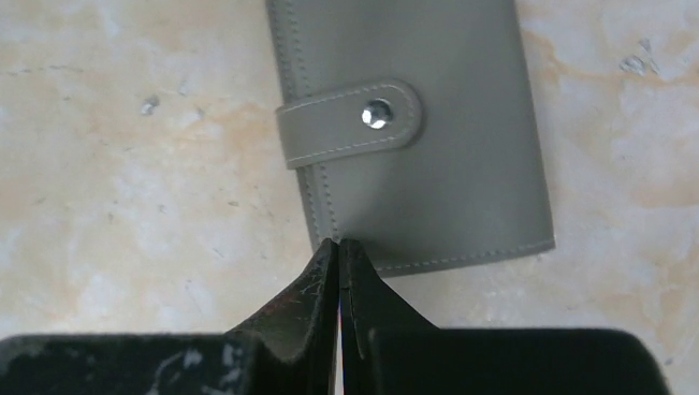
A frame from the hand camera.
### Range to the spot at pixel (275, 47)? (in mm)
164 millimetres

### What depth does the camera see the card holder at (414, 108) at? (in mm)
151 millimetres

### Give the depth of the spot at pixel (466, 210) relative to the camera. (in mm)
155 millimetres

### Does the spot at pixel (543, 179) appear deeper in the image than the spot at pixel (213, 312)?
Nope

